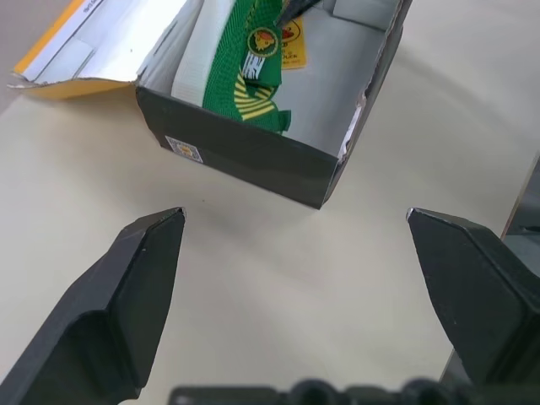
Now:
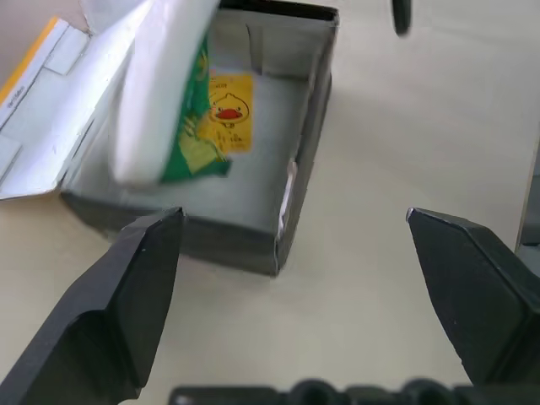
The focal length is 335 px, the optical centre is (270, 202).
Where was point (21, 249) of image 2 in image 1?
[38, 143]
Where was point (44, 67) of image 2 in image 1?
out of view
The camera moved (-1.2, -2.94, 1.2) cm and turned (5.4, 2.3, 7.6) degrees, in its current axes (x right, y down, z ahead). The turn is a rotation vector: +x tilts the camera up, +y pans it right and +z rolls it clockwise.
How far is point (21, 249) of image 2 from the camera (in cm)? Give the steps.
Match in image 1: (38, 143)
Lens distortion: small
Corrected for the turn = (38, 143) rotated by (-5.4, -2.3, -7.6) degrees = (16, 206)
Parallax in y = 206 - 249 = -43 px
Pixels from centre = 206 - 202 = 4 px
Depth = (focal length * move down - pixels from centre * move ahead) / parallax = (335 * (-2.94) - 4 * 1.2) / (-43) = (-984.9 - 4.8) / (-43) = -989.7 / (-43) = 23.0 cm
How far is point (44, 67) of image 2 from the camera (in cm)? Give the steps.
Match in image 1: out of view, so can't triangulate
Depth: about 27.8 cm
